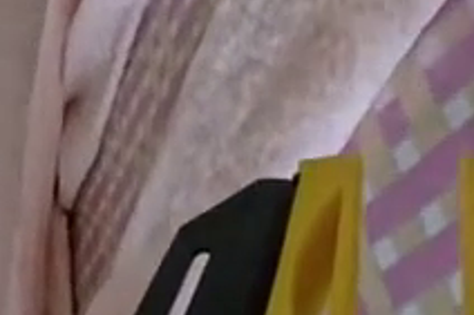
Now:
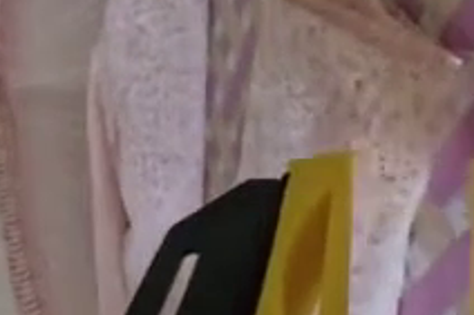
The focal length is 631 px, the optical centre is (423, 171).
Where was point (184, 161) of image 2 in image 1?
out of view
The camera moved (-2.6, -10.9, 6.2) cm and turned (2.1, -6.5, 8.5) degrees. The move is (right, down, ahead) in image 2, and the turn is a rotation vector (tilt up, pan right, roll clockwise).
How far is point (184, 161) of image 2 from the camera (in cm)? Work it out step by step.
Same point in image 1: out of view, so can't triangulate
Depth ~ 38.3 cm
